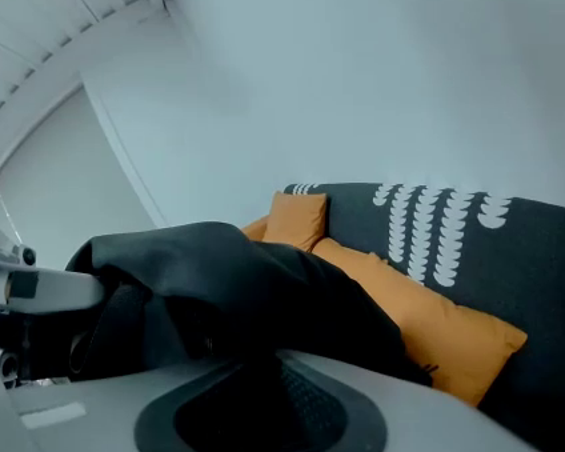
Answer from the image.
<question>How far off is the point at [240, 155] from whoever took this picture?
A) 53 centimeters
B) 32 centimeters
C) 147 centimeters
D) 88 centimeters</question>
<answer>C)</answer>
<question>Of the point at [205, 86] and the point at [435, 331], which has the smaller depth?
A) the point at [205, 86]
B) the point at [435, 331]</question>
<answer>B)</answer>
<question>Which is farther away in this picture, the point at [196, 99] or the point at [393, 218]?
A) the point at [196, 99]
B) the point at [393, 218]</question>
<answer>A)</answer>
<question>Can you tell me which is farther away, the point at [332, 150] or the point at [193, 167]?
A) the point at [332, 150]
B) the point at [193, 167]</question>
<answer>B)</answer>
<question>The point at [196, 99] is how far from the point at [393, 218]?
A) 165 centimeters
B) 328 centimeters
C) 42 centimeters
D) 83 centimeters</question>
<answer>A)</answer>
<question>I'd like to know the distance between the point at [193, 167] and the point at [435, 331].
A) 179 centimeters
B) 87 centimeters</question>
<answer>A)</answer>
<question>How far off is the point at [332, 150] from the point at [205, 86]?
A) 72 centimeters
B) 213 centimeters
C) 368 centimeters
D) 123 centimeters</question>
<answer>D)</answer>
